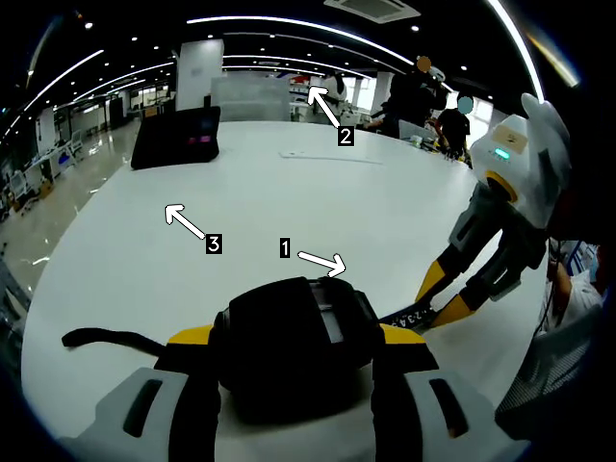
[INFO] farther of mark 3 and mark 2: mark 2
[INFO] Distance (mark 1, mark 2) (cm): 634.3
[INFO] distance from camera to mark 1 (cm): 21.3
